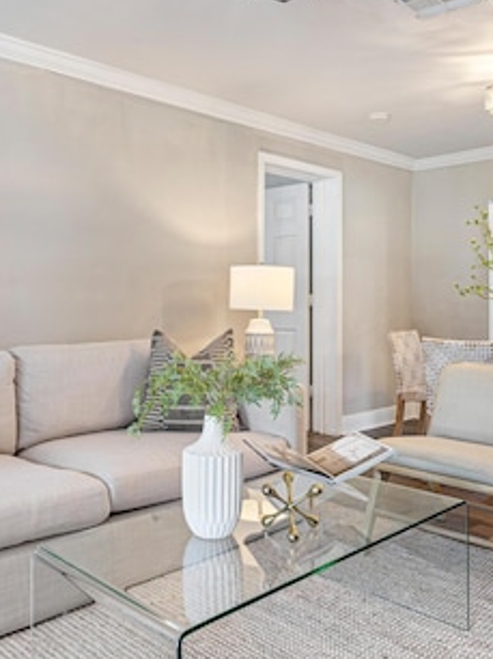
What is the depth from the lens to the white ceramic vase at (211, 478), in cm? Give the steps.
Edges: (211, 415), (211, 541)
True size parallel to the image plane: about 36.4 cm
Size in the image = 541 - 415 = 126 px
Focal length: about 640 px
Distance from the camera = focal length * true size / size in the image = 640 * 36.4 / 126 = 184.9 cm
